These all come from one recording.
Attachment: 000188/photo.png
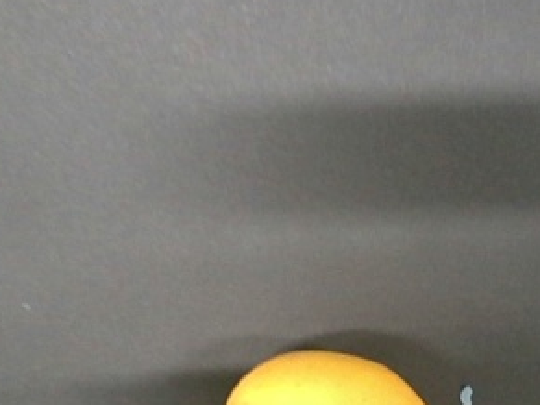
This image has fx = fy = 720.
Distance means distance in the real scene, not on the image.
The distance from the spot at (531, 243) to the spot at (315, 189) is 2.3 inches.
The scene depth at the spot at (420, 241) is 7.4 inches.
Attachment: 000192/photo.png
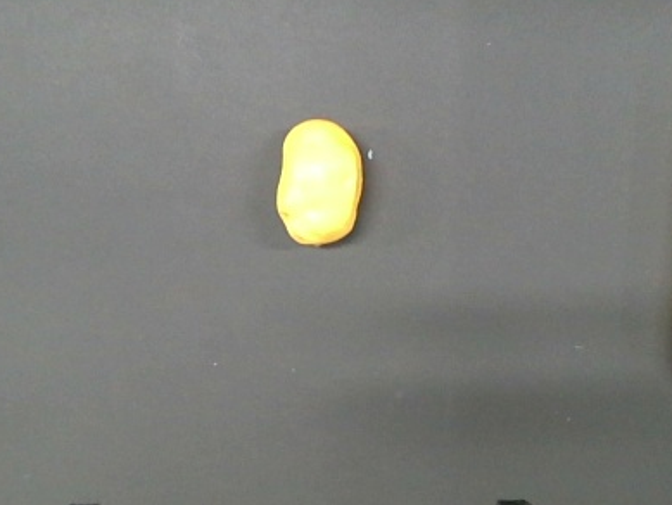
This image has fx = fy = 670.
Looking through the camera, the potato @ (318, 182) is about 19.7 inches away.
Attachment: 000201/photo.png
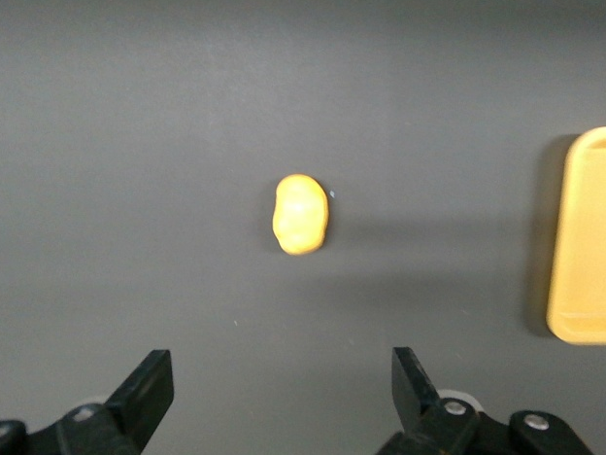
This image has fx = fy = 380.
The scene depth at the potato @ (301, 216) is 17.0 inches.
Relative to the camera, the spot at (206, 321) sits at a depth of 20.2 inches.
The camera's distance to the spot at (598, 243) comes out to 18.0 inches.
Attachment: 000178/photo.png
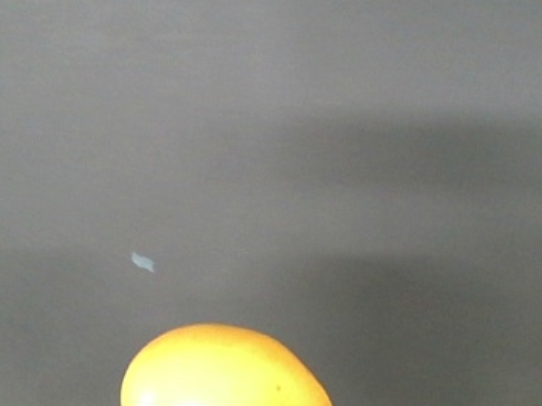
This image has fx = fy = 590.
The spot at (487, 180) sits 10.9 inches from the camera.
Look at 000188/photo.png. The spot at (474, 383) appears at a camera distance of 7.6 inches.
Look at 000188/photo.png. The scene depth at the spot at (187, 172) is 7.5 inches.
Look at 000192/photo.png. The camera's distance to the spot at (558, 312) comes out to 21.7 inches.
